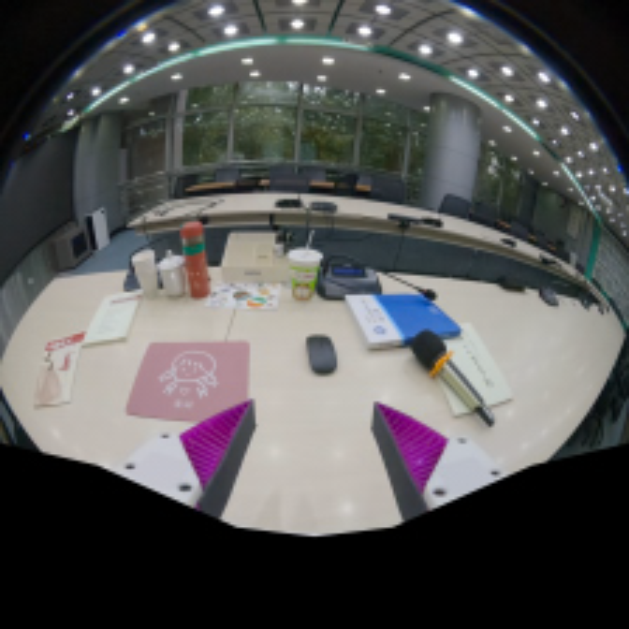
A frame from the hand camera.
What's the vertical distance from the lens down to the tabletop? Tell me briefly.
The camera is 38.8 cm above the tabletop.

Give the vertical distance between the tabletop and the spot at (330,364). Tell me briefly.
Measured up from the tabletop, the spot at (330,364) is at 1.9 cm.

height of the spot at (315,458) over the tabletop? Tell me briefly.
Relative to the tabletop, the height of the spot at (315,458) is 0.0 cm.

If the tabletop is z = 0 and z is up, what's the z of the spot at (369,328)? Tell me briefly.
The spot at (369,328) is 2.3 cm above the tabletop.

